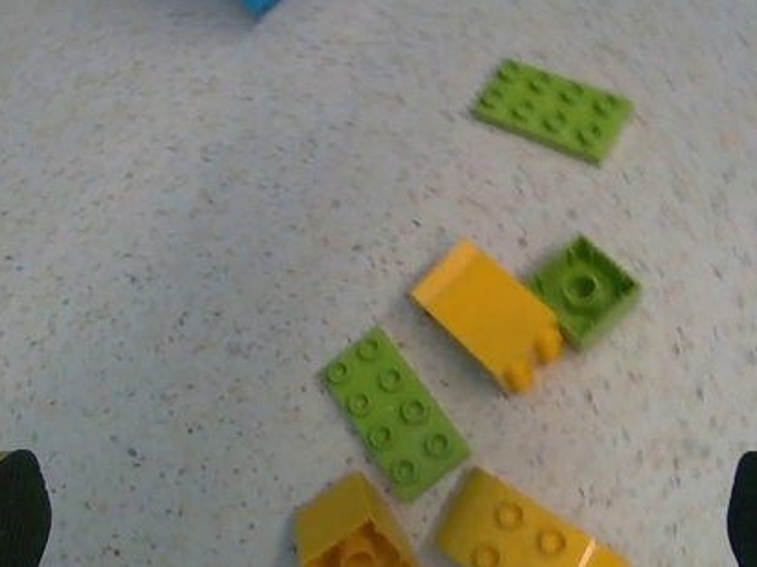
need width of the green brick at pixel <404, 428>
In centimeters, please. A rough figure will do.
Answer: 3
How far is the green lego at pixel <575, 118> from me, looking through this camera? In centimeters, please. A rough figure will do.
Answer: 32
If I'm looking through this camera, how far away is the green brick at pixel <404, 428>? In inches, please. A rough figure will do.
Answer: 11
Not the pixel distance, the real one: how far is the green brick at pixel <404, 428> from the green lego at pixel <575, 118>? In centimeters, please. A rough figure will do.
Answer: 15
